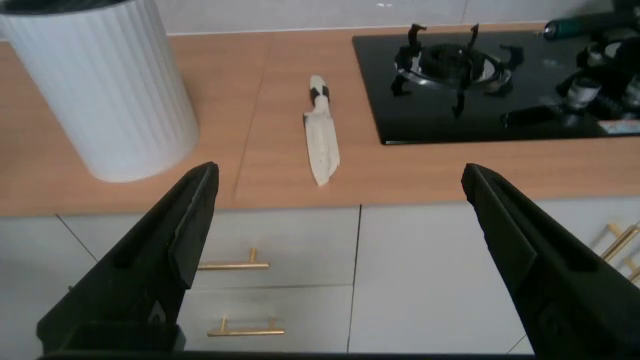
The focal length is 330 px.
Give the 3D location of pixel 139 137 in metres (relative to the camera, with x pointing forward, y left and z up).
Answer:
(0.391, 0.214, 0.050)

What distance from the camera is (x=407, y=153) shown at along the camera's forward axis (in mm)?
432

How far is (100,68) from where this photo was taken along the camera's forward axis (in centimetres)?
33.2

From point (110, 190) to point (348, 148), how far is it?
305mm

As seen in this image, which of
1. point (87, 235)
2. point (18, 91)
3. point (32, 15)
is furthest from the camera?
point (18, 91)

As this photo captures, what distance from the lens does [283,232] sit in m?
0.48

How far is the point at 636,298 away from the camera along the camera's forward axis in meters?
0.07

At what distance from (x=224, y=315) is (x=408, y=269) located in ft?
1.31

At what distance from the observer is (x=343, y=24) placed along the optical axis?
0.83 metres

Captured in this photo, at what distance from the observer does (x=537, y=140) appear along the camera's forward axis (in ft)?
1.48

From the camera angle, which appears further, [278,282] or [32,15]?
[278,282]

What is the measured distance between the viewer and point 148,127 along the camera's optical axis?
0.39 metres

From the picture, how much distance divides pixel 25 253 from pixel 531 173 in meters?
0.72

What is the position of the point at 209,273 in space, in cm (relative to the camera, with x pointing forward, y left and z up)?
(55.9, 18.5, -16.3)

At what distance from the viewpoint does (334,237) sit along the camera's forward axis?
0.50 meters

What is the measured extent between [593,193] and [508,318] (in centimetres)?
53.4

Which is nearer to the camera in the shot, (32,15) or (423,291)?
(32,15)

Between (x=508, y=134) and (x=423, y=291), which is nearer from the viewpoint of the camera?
(x=508, y=134)

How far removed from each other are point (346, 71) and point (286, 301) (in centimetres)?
46.5

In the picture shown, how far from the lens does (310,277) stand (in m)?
0.59

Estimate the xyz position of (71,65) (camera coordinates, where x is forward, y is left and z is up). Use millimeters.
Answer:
(320, 243, 112)

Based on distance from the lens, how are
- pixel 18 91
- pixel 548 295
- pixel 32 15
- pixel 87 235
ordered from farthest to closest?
1. pixel 18 91
2. pixel 87 235
3. pixel 32 15
4. pixel 548 295

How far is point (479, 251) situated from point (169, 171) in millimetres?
500
